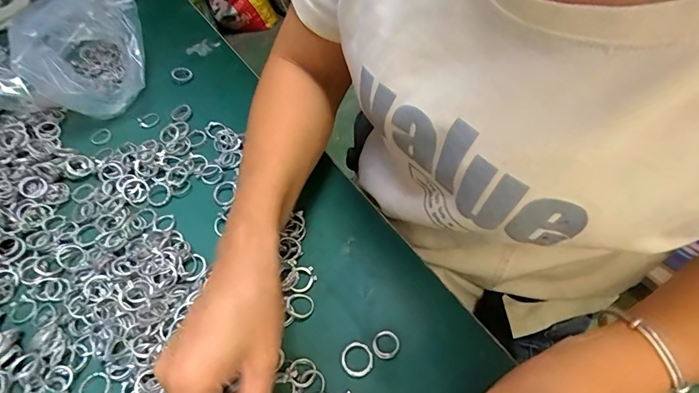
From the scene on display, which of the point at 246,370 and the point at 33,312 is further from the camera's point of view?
the point at 33,312

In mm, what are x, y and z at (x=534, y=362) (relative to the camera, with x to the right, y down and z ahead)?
(108, 97, 239)

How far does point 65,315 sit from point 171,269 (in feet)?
0.31

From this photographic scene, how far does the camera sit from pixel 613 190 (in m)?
0.20

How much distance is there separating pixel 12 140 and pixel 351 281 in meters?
0.39

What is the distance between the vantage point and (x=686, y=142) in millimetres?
172

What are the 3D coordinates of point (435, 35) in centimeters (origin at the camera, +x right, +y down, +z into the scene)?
(4.7, -8.8, 22.4)

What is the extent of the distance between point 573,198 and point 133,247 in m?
0.35

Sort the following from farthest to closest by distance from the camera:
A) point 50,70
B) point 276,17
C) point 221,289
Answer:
1. point 276,17
2. point 50,70
3. point 221,289

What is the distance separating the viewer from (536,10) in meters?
0.19

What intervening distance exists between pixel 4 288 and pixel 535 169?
43.7cm

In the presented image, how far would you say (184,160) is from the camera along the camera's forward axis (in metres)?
0.43

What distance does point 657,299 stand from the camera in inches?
11.24

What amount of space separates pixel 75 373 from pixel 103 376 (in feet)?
0.07

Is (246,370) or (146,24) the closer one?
(246,370)

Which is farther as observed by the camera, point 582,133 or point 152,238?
point 152,238

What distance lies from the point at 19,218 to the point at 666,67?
1.652 feet

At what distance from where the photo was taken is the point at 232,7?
183.9 cm

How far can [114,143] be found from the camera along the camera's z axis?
464 mm

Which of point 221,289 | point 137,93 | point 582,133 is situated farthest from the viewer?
point 137,93

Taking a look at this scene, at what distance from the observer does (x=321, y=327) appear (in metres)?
0.32

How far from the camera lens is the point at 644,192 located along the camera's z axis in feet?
0.63

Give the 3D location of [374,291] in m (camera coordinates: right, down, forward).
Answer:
(0.021, 0.079, 0.340)
